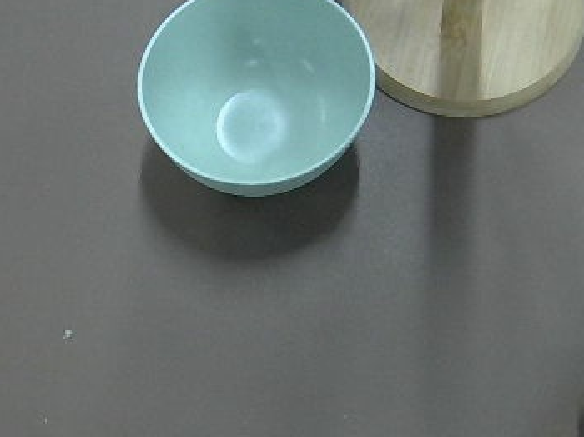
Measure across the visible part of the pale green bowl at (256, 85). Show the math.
Real span ≈ 13.1 cm
Edge pixels: (177, 163), (337, 3)
Span in pixels = √((337 - 177)² + (163 - 3)²) = 226 px
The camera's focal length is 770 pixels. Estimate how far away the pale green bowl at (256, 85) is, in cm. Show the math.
Distance = focal length · real span / span in pixels = 770 · 13.1 / 226 = 44.6 cm
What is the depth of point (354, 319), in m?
0.448
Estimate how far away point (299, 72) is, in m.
0.478
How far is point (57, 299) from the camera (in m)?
0.471
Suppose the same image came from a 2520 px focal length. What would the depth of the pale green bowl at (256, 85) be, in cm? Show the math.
Distance = focal length · real span / span in pixels = 2520 · 13.1 / 226 = 146.1 cm
